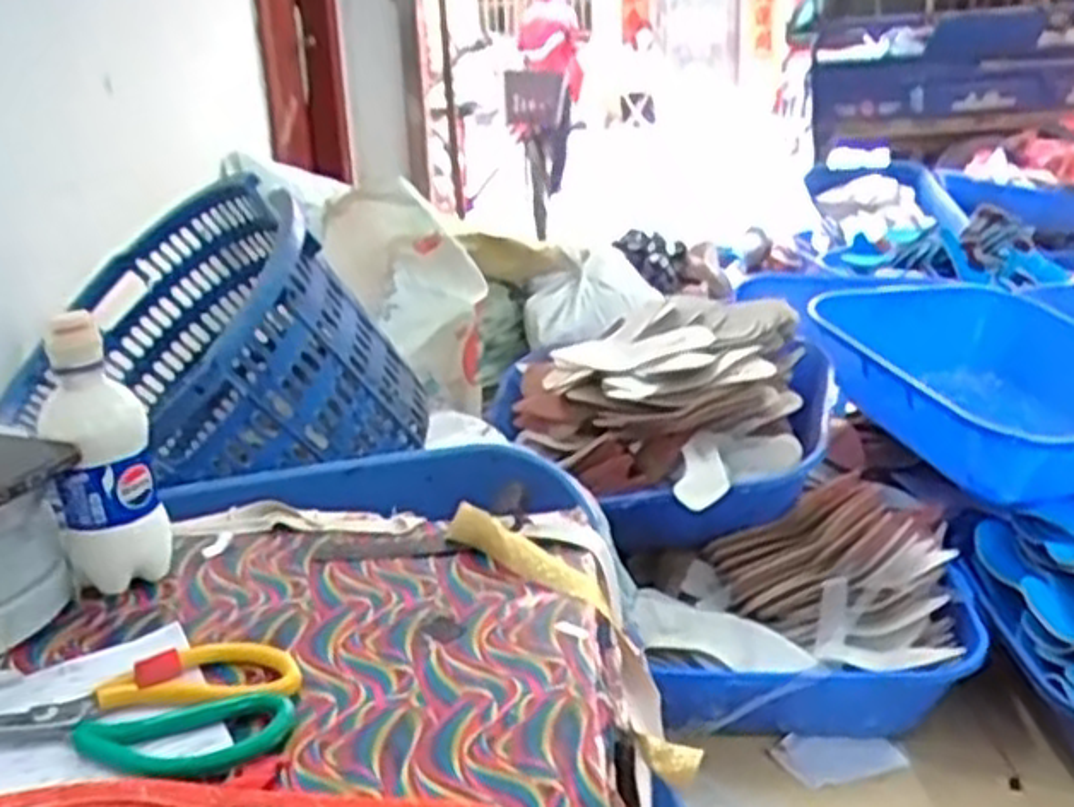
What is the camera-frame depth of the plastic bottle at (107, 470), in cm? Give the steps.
Opposite edges: (57, 314), (127, 589)
True span across the view ≈ 17.7 cm
Span in pixels = √((127 - 57)² + (589 - 314)²) = 284 px
Focal length ≈ 1080 px
Depth = focal length · true span / span in pixels = 1080 · 17.7 / 284 = 67.3 cm
